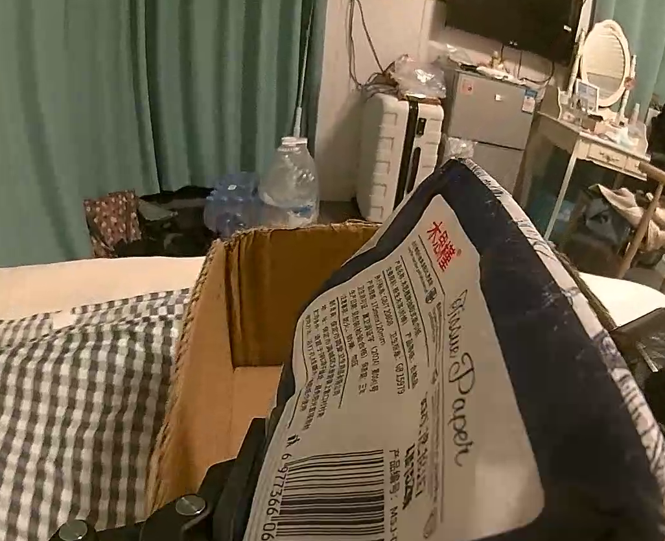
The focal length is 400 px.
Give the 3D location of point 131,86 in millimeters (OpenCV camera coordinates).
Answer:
(-975, -941, 1642)

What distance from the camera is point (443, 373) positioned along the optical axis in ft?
0.253

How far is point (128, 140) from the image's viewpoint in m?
1.721

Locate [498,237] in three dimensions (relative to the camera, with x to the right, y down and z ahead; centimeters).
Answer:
(3.7, -0.8, 8.4)

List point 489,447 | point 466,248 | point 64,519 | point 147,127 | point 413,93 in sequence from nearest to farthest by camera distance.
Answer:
point 489,447 → point 466,248 → point 64,519 → point 413,93 → point 147,127

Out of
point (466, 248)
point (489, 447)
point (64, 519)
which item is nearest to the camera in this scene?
point (489, 447)

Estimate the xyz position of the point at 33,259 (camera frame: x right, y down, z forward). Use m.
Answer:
(-0.933, -0.071, 0.992)

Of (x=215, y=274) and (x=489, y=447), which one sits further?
(x=215, y=274)

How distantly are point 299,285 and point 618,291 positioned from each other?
0.541 metres

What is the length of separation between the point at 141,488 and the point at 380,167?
1536 mm

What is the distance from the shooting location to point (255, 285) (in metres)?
0.306

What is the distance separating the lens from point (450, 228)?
100 mm

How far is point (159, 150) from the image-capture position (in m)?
1.915

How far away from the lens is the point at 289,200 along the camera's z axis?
1531mm

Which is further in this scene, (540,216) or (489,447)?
(540,216)

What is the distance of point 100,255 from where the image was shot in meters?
1.419

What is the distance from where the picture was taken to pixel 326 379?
0.341ft

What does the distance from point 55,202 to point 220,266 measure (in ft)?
3.955

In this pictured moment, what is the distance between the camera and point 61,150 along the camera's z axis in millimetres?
1085

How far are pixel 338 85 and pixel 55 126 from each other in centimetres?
128.1

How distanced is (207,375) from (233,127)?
1935 mm

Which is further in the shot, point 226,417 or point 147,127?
point 147,127

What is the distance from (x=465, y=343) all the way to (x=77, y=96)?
5.620ft
